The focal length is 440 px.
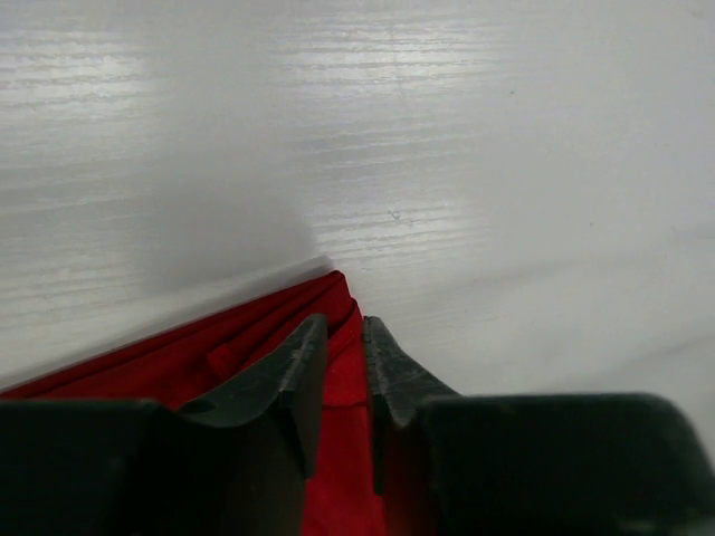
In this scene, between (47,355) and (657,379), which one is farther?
(657,379)

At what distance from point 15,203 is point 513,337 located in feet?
0.73

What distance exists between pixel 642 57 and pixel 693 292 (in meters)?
0.16

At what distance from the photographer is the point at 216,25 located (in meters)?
0.13

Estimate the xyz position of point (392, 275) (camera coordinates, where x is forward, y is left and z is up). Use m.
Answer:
(0.194, -0.014, 0.000)

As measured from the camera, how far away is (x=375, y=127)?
6.45 inches

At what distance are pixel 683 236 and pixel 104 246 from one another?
0.962 feet

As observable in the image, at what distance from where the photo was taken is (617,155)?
20.9cm

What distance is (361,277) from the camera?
0.19m

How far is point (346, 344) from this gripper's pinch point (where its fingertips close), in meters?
0.04

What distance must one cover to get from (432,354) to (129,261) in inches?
5.67

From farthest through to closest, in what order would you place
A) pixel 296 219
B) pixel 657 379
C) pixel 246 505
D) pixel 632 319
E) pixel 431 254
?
pixel 657 379 → pixel 632 319 → pixel 431 254 → pixel 296 219 → pixel 246 505

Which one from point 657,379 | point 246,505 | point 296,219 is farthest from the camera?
point 657,379

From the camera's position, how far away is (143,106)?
136 millimetres

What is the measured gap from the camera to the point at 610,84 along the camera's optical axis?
191mm

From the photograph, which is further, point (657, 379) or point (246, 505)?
point (657, 379)

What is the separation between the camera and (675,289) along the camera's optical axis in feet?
0.88

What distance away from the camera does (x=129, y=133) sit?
0.14 m

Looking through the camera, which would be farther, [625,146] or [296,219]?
[625,146]

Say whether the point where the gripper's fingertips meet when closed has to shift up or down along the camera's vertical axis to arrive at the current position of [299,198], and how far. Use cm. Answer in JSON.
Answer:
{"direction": "up", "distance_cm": 4.5}

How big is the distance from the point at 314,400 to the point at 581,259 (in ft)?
0.56

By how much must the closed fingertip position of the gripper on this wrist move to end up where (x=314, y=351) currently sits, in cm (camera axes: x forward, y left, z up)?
(-2.7, 0.7, -0.5)

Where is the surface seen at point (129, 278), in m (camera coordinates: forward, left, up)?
(0.156, 0.083, -0.002)

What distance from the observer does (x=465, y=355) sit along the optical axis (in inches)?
9.07

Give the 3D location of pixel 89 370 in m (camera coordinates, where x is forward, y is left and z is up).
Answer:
(0.162, 0.101, -0.036)

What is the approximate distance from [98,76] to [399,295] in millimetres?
137

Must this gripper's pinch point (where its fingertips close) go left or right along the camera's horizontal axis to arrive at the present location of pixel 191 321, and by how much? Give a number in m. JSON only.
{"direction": "left", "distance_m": 0.060}
